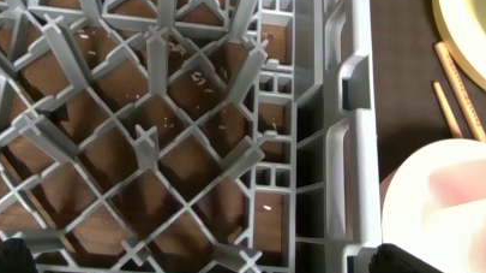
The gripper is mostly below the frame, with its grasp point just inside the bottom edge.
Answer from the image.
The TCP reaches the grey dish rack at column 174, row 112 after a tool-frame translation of 1.9 cm to the left, 4.2 cm down and 18.0 cm forward.
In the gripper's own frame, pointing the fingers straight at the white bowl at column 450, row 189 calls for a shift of 15.5 cm to the right and 7.0 cm down.
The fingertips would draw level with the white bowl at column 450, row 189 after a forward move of 12.7 cm.
